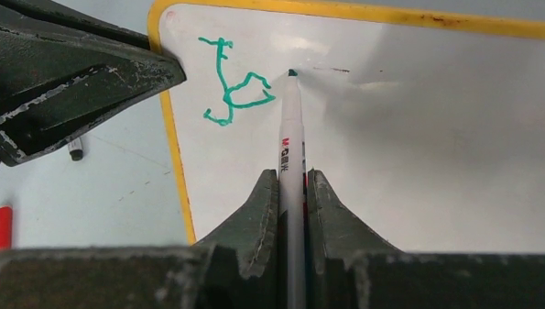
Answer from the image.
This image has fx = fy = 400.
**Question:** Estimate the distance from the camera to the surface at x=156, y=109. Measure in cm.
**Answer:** 36.5 centimetres

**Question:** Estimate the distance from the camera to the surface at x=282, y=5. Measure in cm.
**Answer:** 16.4 centimetres

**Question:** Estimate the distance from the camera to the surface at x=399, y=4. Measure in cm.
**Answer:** 34.3 centimetres

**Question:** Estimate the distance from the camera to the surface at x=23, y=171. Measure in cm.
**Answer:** 37.6 centimetres

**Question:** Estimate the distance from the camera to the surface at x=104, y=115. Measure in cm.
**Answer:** 19.3 centimetres

